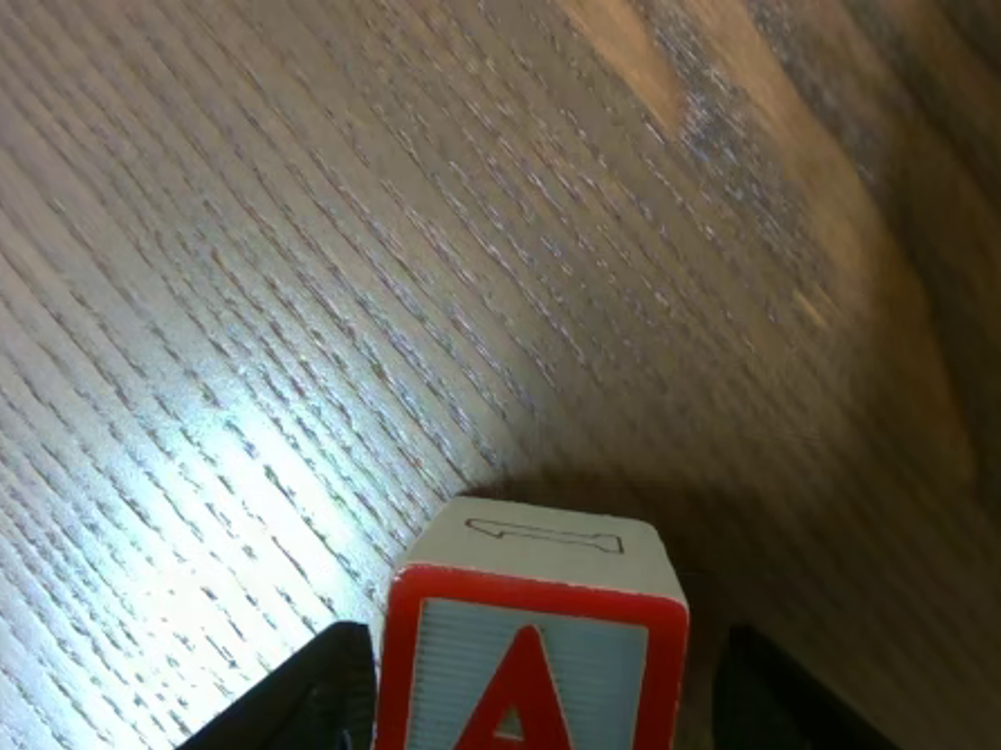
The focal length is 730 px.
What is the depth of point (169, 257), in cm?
9.8
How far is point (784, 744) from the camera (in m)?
0.070
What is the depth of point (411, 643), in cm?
7.2
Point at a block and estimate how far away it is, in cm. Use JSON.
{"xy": [535, 638], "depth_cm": 7.2}
